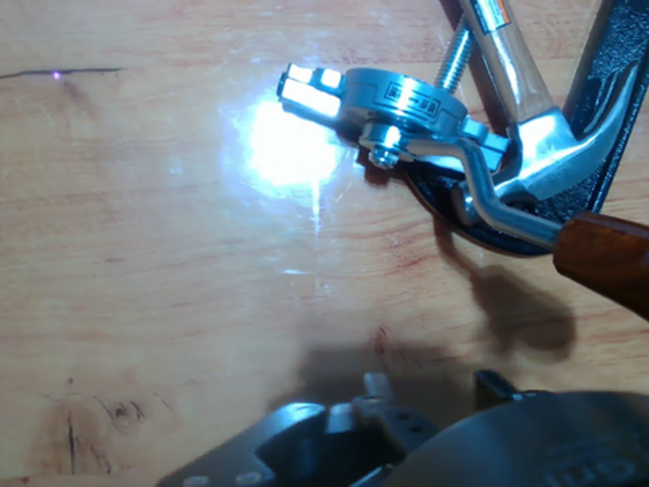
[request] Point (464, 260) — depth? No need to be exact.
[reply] About 43 centimeters from the camera.
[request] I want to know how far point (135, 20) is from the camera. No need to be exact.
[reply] Around 41 centimeters.
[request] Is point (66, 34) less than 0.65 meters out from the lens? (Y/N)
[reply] Y.
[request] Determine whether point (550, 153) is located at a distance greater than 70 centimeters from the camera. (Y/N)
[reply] N.
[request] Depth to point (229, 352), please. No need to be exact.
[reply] Maybe 42 centimeters.
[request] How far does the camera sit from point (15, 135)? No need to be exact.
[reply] The camera is 41 centimeters from point (15, 135).
